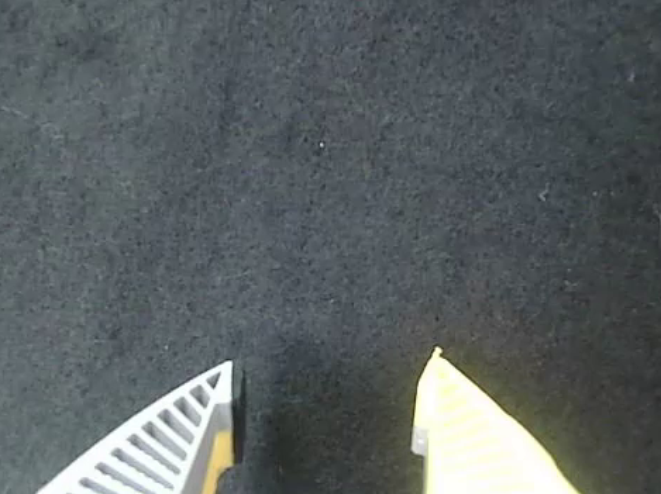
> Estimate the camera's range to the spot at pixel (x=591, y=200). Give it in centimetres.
14.1
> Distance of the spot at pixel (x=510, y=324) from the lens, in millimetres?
137
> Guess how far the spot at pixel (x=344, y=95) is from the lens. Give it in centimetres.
14.3
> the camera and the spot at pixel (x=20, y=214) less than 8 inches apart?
Yes.
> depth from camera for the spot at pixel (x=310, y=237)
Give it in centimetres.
13.8
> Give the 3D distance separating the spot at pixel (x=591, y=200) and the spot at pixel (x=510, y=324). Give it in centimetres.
3.1
